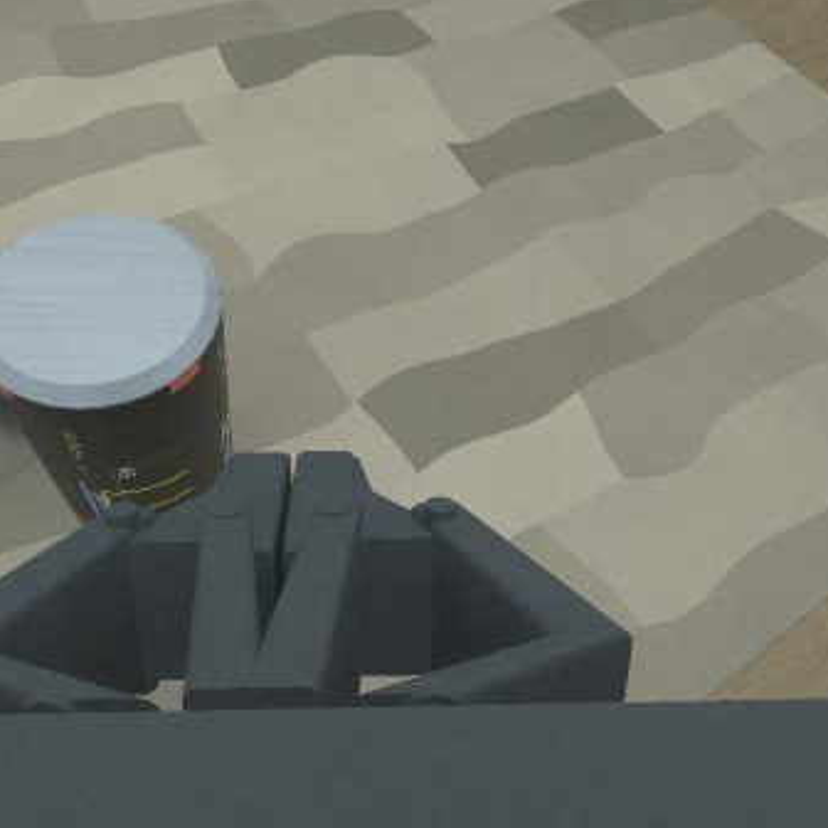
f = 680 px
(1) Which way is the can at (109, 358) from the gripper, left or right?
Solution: Left.
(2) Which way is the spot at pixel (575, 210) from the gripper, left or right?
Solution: Right.
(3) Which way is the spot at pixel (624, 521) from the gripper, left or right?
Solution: Right.
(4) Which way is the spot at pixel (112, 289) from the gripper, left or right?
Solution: Left.
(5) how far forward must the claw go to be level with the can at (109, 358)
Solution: 0.054m.
